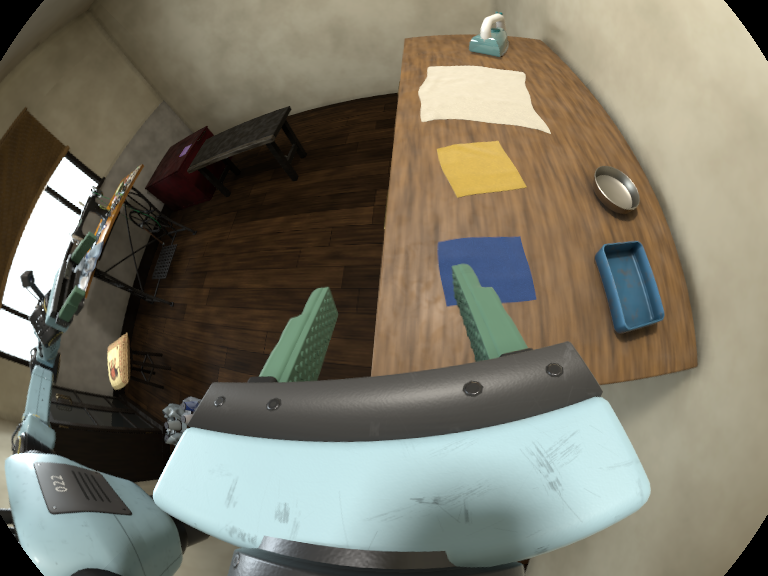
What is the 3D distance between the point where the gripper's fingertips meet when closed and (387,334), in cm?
24.5

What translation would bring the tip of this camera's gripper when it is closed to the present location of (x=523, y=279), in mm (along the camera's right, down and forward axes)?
(206, -15, 215)

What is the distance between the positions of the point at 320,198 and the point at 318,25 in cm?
144.4

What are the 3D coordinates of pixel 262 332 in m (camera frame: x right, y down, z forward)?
(-0.667, 0.244, 1.360)

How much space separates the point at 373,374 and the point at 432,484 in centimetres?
34.8

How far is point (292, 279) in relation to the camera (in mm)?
1431

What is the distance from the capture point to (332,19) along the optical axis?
1242mm

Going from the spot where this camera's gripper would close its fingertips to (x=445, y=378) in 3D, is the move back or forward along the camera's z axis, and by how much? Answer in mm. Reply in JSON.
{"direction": "back", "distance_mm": 92}

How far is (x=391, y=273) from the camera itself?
421 millimetres

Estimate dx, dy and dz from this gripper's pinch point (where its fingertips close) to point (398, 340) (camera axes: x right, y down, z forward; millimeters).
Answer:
(16, 74, 229)

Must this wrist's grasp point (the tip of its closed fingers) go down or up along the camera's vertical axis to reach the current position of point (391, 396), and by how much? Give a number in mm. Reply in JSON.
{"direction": "down", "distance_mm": 23}

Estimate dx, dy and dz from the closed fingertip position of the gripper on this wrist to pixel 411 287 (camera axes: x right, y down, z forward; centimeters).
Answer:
(3.7, -0.3, 25.3)

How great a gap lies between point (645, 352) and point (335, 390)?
0.487 meters

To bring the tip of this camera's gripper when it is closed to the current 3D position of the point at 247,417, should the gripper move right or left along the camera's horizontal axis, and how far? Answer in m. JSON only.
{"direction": "left", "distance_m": 0.041}

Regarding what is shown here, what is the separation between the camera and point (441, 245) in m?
0.417

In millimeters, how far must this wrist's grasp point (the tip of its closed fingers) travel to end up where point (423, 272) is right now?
265

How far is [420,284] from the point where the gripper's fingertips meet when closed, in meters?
0.257

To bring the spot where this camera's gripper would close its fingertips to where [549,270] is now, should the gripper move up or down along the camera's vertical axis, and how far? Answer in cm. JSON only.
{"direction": "up", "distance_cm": 2.9}

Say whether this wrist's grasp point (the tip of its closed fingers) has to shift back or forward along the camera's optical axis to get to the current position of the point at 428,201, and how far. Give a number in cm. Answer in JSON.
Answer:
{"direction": "forward", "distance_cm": 30.2}

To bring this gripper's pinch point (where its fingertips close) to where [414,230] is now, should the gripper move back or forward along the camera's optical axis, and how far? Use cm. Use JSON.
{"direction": "forward", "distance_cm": 28.7}
